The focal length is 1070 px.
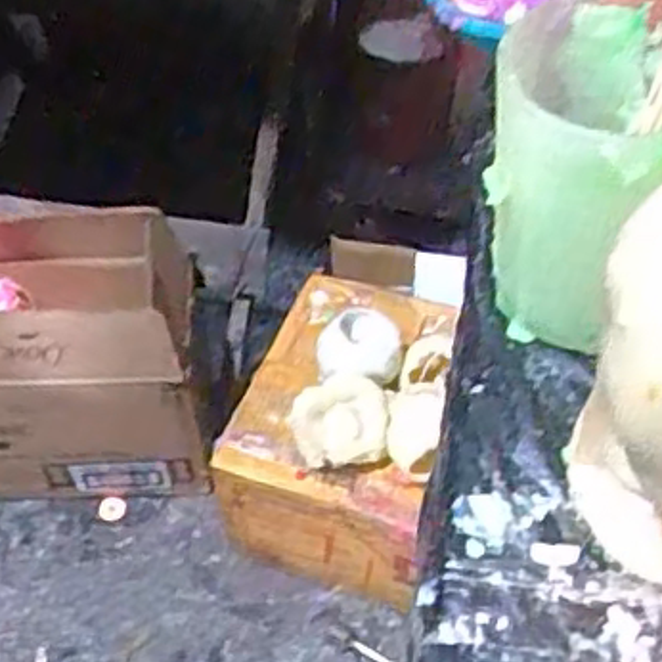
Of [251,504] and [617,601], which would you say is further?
[251,504]

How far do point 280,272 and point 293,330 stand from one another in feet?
0.72

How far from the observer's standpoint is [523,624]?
294 mm

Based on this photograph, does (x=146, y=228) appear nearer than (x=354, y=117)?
Yes

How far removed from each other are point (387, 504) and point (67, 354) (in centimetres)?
33.1

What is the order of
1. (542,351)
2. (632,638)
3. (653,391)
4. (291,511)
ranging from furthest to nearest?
(291,511) > (542,351) > (632,638) > (653,391)

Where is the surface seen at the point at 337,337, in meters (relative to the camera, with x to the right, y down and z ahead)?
(0.007, 0.007, 1.063)

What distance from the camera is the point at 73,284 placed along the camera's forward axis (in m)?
1.15

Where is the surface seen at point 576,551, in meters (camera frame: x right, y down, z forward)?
(0.072, 0.064, 0.306)

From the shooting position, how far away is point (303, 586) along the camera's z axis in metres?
1.10

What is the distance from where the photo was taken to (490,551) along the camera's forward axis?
0.31m

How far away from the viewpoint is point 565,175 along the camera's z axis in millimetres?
303

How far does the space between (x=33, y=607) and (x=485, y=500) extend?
897 mm

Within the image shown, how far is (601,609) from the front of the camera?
0.29 meters

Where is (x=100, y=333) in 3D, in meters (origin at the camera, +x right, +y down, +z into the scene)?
(-0.213, 0.003, 1.001)

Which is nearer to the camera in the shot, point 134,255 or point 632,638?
point 632,638

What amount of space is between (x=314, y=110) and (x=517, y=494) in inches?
51.71

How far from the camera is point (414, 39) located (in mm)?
1366

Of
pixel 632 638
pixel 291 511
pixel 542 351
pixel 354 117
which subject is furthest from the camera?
pixel 354 117

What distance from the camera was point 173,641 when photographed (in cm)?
107.0

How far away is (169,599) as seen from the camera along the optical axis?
3.619 ft

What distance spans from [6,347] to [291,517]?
31.1 centimetres

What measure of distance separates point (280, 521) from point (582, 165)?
0.78 m
